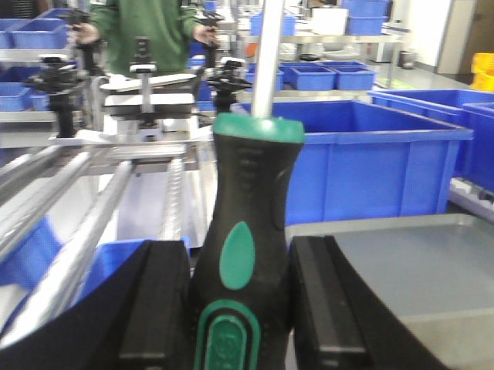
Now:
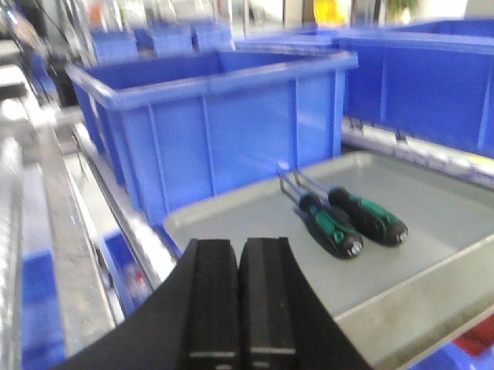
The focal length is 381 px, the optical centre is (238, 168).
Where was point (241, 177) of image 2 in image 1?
[349, 212]
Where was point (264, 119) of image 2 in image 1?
[377, 169]
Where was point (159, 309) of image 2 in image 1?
on the gripper
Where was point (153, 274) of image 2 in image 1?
hidden
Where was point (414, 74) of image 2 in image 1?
out of view
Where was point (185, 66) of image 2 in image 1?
[322, 111]
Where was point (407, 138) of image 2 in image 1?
out of view
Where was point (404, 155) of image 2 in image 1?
out of view
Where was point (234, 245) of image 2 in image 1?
hidden
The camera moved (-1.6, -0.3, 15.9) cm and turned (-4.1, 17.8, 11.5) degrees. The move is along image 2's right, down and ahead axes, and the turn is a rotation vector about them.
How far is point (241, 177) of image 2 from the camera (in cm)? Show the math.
Match in image 1: (349, 212)
Lens distortion: small
Corrected for the turn = (349, 212) rotated by (4.1, -17.8, -11.5) degrees = (232, 173)
Parallax in x = 232 − 241 = -9 px, too small to triangulate
Depth by eye ≈ 52.3 cm
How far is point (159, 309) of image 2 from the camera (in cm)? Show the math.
Match in image 1: it moves with the camera, so can't triangulate
Depth by eye ≈ 8.1 cm
